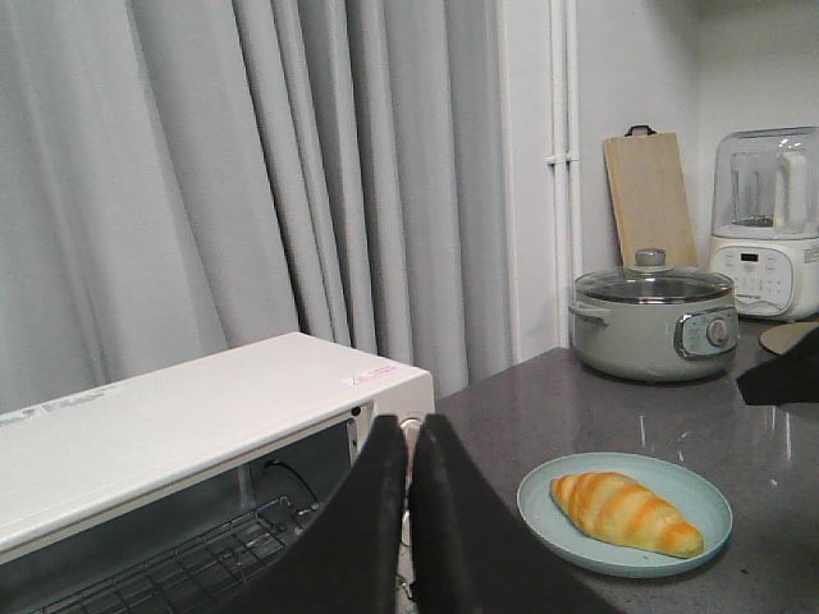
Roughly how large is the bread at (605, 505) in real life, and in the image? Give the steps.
Actual span ≈ 13.9 cm
Opposite edges: (551, 492), (696, 528)
Apparent span = √((696 - 551)² + (528 - 492)²) = 149 px
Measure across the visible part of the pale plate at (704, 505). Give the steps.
Actual span ≈ 19.6 cm
Opposite edges: (521, 515), (731, 515)
Apparent span = 731 - 521 = 210 px
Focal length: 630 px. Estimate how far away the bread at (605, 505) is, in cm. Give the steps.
Depth = focal length · actual span / apparent span = 630 · 13.9 / 149 = 58.8 cm
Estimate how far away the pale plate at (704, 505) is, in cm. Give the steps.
Depth = focal length · actual span / apparent span = 630 · 19.6 / 210 = 58.8 cm
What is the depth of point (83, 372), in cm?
65.2
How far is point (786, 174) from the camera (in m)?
1.179
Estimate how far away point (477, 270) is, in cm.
103.7
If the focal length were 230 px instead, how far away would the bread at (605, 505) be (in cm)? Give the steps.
Depth = focal length · actual span / apparent span = 230 · 13.9 / 149 = 21.5 cm
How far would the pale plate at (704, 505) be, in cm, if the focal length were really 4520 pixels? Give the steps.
Depth = focal length · actual span / apparent span = 4520 · 19.6 / 210 = 421.9 cm
